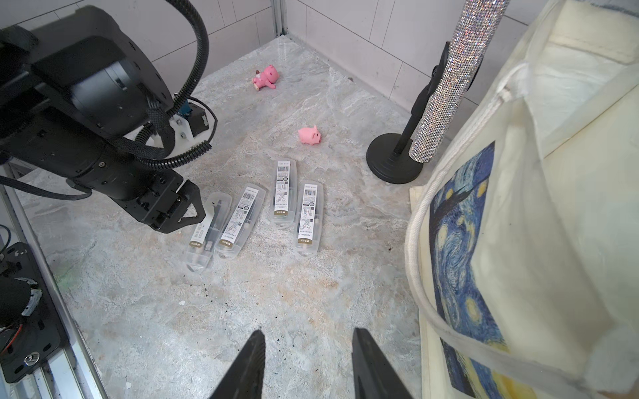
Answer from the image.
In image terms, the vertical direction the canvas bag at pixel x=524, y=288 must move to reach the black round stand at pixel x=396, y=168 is up.
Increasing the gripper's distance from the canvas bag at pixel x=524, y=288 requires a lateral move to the left.
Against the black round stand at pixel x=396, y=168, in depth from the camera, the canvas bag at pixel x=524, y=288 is closer.
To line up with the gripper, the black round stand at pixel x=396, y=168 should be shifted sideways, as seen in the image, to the left.
